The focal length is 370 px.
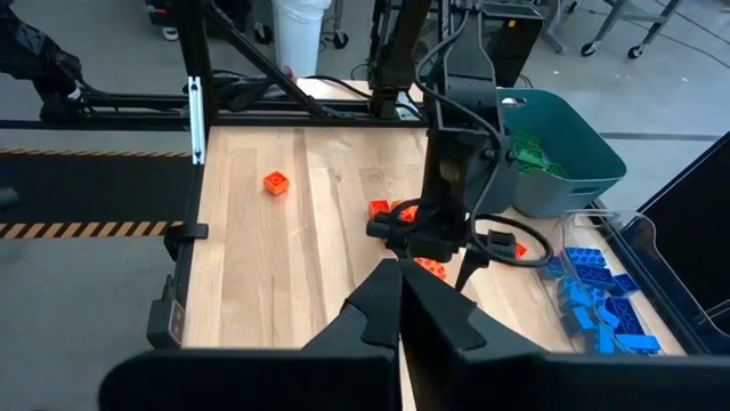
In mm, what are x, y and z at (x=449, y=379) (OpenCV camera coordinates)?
(14, 29, 62)

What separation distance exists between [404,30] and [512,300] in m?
0.474

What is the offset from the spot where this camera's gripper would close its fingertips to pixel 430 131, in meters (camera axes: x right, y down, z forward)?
(0.061, -0.103, 0.306)

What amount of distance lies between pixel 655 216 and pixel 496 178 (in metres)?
1.677

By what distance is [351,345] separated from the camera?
5.9cm

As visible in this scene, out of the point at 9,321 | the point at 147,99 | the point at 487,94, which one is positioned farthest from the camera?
the point at 9,321

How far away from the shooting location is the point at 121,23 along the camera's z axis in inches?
97.68

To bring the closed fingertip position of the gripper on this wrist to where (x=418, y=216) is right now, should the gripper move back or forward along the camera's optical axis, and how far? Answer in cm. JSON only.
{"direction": "forward", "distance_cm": 32.2}

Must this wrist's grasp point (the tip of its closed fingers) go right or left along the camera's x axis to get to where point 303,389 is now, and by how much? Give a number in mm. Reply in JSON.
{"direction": "left", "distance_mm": 17}

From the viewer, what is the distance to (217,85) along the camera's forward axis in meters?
0.739

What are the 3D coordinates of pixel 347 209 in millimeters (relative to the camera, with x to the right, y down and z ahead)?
(-33, 3, 638)

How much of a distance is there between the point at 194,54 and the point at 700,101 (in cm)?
395.6

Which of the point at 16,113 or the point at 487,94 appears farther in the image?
the point at 16,113

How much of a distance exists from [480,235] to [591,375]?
42.3 cm

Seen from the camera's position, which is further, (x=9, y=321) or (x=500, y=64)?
(x=500, y=64)

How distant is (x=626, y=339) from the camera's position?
0.509 meters

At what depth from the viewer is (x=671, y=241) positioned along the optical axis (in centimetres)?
151.6

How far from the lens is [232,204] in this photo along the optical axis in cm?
60.7

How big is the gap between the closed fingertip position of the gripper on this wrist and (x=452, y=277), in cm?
49.4

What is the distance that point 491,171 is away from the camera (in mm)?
354

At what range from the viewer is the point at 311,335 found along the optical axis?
0.488 m

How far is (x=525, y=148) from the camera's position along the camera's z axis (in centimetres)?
78.1

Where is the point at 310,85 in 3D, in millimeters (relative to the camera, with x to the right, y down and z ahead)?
(-131, -287, 867)

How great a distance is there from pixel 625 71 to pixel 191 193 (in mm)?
3835

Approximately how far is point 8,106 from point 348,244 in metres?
2.261

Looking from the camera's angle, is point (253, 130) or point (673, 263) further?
point (673, 263)

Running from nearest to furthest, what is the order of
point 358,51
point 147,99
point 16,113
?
1. point 147,99
2. point 16,113
3. point 358,51
